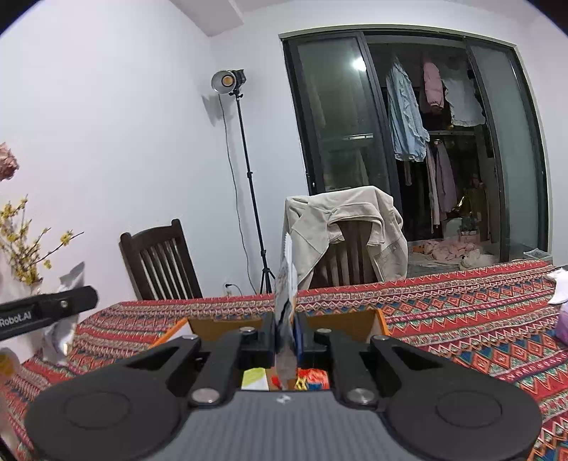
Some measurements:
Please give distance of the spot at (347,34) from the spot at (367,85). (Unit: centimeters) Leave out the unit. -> 51.3
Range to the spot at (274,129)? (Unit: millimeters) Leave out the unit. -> 1775
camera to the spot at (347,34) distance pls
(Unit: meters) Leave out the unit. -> 1.547
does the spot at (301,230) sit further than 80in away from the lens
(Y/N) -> N
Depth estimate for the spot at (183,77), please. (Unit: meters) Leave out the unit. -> 1.321
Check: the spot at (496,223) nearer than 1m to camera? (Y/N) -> N
